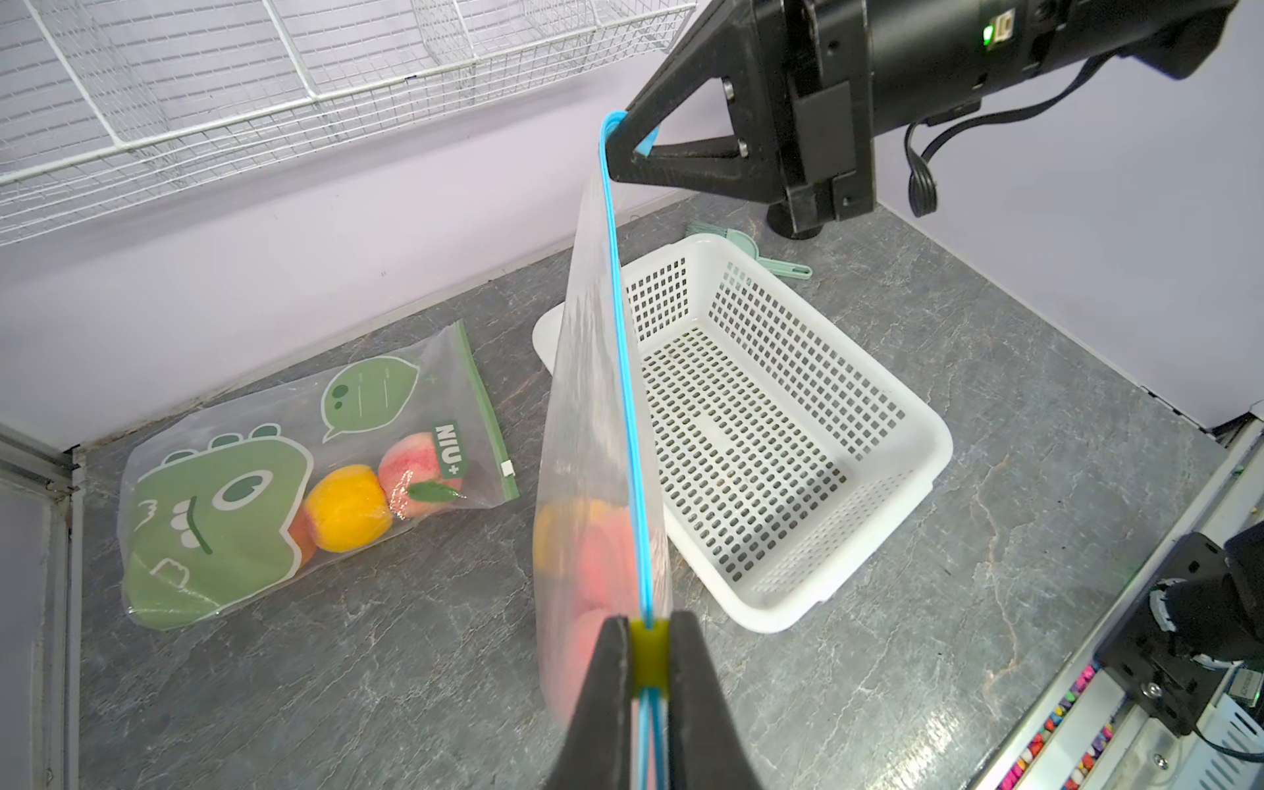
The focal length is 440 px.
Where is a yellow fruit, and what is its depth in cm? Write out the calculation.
Position in the image: (349, 511)
Edge pixels: (334, 470), (358, 547)
Span in the image = √((358 − 334)² + (547 − 470)²) = 81 px
Real span ≈ 7.0 cm
Distance from the camera = focal length × real span ÷ span in the image = 440 × 7.0 ÷ 81 = 38.0 cm
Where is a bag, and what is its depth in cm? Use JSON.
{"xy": [305, 470], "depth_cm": 40.8}
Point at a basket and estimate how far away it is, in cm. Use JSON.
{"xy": [805, 451], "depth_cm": 49.8}
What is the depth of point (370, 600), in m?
0.418
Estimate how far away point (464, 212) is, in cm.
60.4
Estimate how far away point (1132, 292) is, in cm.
54.5
